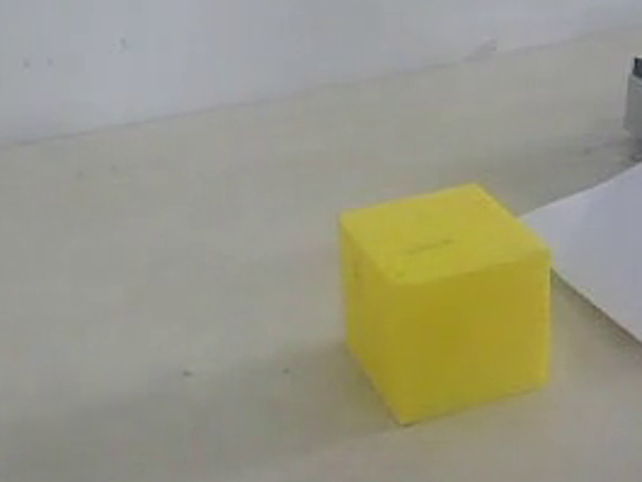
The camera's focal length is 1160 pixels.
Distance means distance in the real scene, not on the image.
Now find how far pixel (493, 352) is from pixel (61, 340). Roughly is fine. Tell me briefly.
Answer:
Pixel (61, 340) and pixel (493, 352) are 0.18 metres apart.
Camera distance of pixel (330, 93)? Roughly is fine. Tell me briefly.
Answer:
From the lens, pixel (330, 93) is about 0.70 metres away.
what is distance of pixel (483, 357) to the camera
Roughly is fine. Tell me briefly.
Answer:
Measured from the camera, pixel (483, 357) is 0.42 metres away.
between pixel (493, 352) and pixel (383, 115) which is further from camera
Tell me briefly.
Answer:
For pixel (493, 352) versus pixel (383, 115), the deeper object is pixel (383, 115).
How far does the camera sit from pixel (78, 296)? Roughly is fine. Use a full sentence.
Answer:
Relative to the camera, pixel (78, 296) sits at a depth of 0.51 metres.
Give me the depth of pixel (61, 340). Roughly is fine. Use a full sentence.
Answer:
Relative to the camera, pixel (61, 340) sits at a depth of 0.48 metres.
